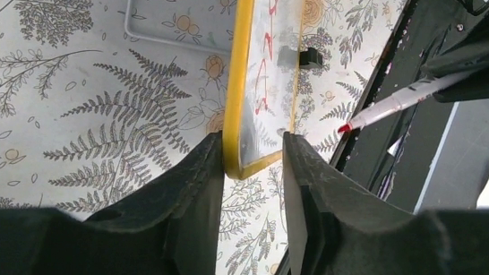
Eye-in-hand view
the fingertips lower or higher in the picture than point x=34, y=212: Higher
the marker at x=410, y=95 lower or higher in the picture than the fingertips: Higher
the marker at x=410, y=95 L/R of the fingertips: Right
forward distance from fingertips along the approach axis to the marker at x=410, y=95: 2 in
